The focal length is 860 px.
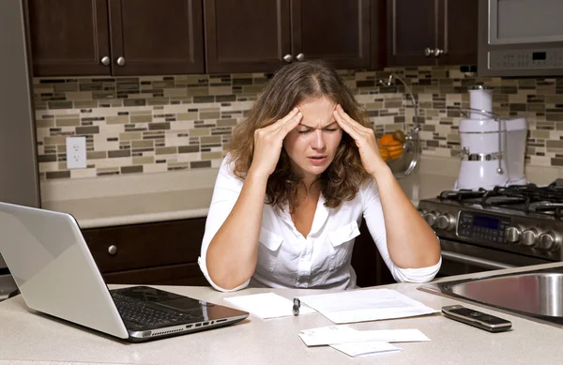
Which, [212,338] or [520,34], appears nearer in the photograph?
[212,338]

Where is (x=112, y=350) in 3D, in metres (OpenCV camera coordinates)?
(-0.32, 0.32, 1.63)

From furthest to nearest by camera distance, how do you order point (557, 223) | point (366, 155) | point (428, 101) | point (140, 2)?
point (428, 101), point (140, 2), point (557, 223), point (366, 155)

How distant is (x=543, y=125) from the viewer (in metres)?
3.75

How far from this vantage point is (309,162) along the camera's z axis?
2324mm

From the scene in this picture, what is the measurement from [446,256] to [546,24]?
3.06 feet

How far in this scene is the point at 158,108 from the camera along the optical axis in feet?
13.0

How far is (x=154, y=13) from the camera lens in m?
3.50

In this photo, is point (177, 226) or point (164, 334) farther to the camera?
point (177, 226)

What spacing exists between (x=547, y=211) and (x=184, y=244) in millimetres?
1368

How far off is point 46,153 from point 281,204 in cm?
164

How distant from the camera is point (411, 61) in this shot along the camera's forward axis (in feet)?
12.7

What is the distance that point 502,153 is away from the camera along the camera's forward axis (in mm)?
3635

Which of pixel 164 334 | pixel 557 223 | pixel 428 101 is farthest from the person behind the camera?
pixel 428 101

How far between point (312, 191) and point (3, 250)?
3.07 feet

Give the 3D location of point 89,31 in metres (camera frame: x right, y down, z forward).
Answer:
(-0.75, -0.59, 3.38)

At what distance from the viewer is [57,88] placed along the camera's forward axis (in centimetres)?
373

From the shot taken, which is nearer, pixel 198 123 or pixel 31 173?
pixel 31 173

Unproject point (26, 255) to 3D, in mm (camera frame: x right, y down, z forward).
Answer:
(-546, 157, 1849)

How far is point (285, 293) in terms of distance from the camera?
2.07 metres

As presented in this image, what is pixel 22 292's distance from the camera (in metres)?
1.96

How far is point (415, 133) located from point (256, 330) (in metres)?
2.76

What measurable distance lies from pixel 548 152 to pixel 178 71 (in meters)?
1.63
